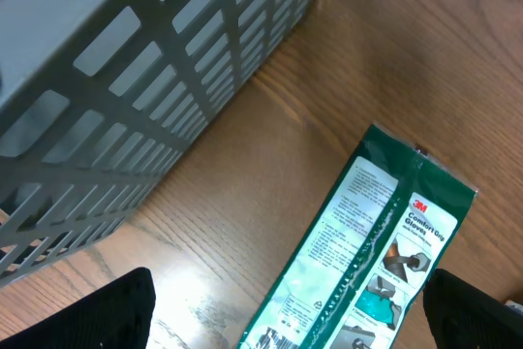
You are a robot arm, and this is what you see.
Q: how far are the fingertips from the grey basket near (87, 126)? Tell me briefly.
Answer: The grey basket near (87, 126) lies roughly 10.0 cm from the fingertips.
